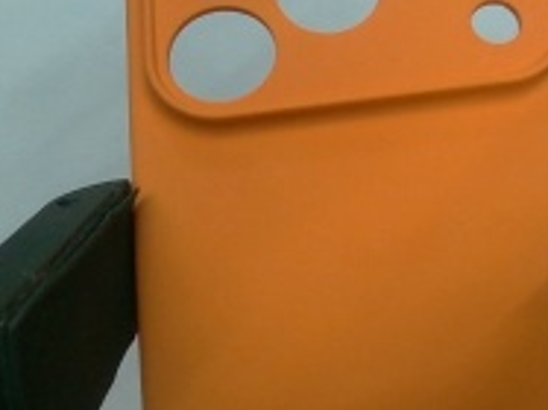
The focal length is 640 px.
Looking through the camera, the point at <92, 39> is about 19.8 cm away.
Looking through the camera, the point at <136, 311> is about 9.1 cm away.
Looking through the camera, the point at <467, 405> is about 7.9 cm away.
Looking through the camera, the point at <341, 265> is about 8.4 cm away.
